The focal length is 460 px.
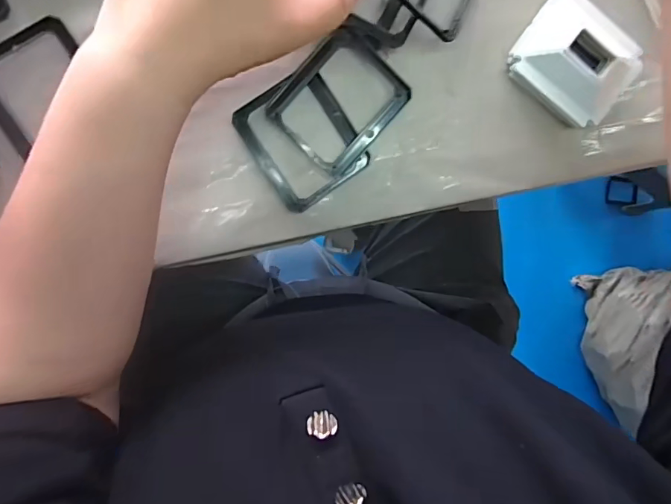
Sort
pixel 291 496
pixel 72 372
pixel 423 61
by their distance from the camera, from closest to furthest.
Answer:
1. pixel 291 496
2. pixel 72 372
3. pixel 423 61

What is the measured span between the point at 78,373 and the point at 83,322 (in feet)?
0.096

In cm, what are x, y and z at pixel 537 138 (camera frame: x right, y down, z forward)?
(14.9, -8.4, 34.7)

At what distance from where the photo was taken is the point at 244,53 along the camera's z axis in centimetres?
20.2

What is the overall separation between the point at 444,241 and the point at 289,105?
26.2 cm

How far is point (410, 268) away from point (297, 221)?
22.4cm

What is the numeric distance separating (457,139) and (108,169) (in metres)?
0.234

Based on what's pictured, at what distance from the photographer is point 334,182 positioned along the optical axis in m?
0.322

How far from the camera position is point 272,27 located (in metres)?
0.203

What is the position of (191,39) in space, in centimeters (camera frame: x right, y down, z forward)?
(-6.0, -8.8, 18.7)

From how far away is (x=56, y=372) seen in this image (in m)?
0.217

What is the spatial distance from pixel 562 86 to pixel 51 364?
0.353 meters

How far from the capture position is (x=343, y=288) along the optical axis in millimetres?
439

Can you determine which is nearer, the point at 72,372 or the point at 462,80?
the point at 72,372

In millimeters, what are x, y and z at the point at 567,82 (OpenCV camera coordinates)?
(157, -115, 319)

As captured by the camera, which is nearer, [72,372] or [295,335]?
[72,372]

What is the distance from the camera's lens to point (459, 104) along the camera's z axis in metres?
0.330

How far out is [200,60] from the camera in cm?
19.3

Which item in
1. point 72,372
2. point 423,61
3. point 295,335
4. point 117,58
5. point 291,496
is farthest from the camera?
point 423,61

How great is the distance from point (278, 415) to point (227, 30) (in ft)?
0.584

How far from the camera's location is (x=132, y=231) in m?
0.219

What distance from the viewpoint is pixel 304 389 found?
23.4 cm

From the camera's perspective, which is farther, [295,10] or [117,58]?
[295,10]
